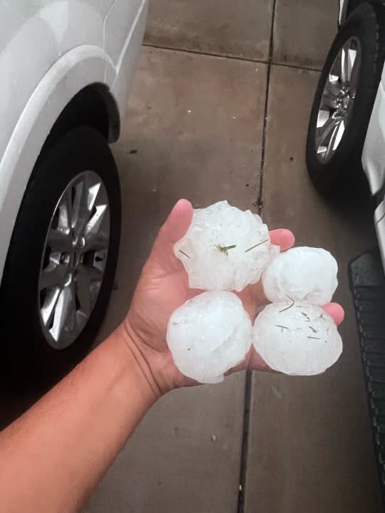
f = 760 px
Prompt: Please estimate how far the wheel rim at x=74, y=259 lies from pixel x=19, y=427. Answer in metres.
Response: Best guess: 0.545 m.

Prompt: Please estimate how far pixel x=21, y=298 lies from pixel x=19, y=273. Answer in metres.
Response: Best guess: 0.071 m.

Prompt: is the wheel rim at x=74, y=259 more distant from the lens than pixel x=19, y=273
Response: yes

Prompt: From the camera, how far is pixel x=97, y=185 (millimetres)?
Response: About 2083 mm from the camera.

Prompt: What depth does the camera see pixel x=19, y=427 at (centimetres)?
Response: It's 162.8 cm away.

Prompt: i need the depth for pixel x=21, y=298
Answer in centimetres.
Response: Looks like 180.4 cm.

